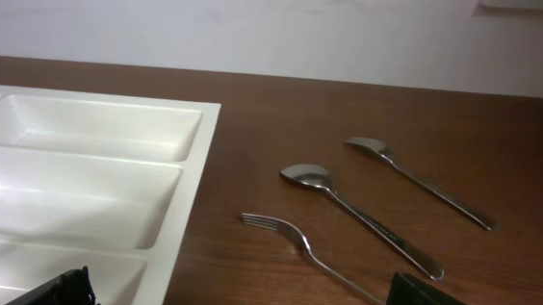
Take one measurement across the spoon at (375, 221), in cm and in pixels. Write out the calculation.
Real size ≈ 17.7 cm
Edges: (294, 165), (442, 267)
Size in pixels = √((442 − 294)² + (267 − 165)²) = 180 px
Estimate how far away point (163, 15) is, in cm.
54.0
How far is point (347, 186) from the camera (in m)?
0.358
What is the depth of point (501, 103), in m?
0.542
